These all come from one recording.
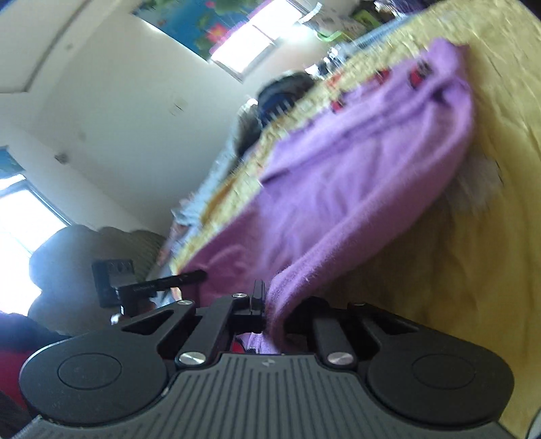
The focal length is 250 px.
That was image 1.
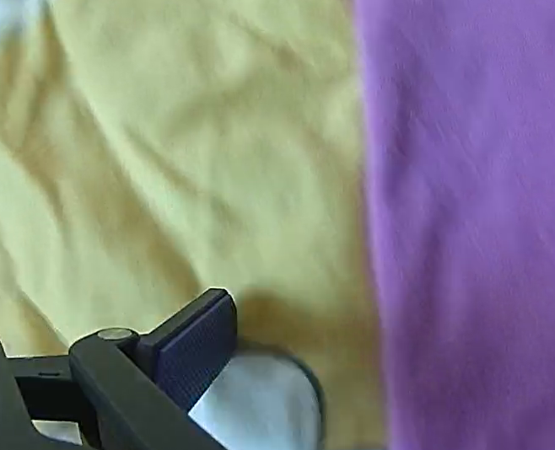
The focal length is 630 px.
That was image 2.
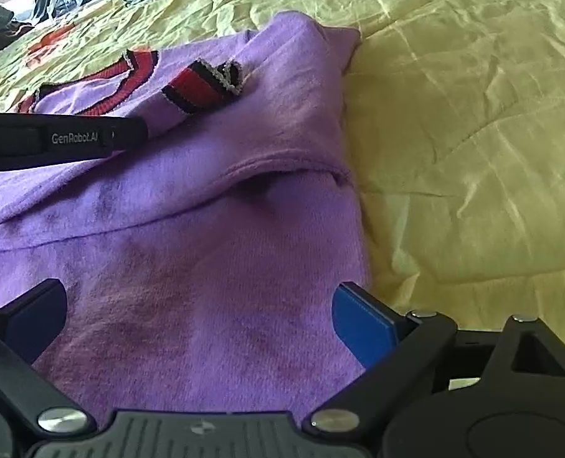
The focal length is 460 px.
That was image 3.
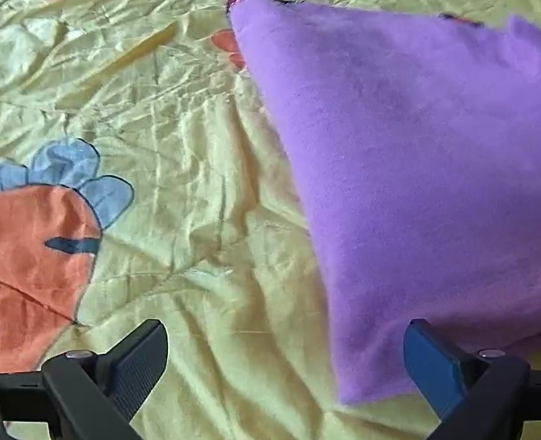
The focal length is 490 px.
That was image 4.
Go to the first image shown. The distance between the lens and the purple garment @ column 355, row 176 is 11.8 inches.
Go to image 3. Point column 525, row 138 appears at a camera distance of 7.9 inches.
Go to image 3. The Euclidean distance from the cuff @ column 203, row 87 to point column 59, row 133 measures 4.9 inches.
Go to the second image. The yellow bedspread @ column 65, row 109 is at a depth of 7.9 inches.
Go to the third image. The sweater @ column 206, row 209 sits 9.0 inches from the camera.
